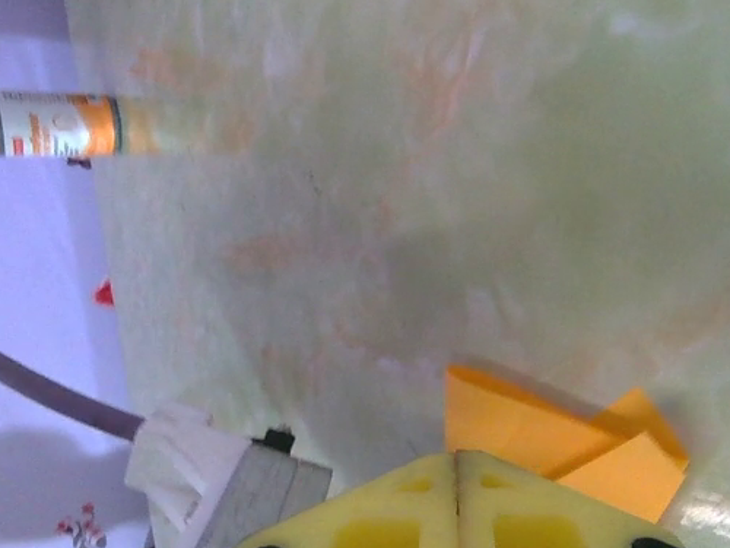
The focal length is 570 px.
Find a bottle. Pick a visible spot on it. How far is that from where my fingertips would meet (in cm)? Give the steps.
Where the fingertips would meet: at (457, 481), depth: about 9.3 cm
Bottle: at (19, 124), depth: about 45.0 cm
Ahead = object depth - fingertip depth = 45.0 - 9.3 = 35.7 cm
Right of the fingertips: about -34.4 cm
Down from the fingertips: about -14.3 cm
Straight-line distance = sqrt(ahead^2 + right^2 + down^2) = sqrt(35.7^2 + (-34.4)^2 + (-14.3)^2) = 51.6 cm
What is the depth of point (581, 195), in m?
0.142
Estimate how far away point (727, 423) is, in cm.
12.1
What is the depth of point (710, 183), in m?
0.117
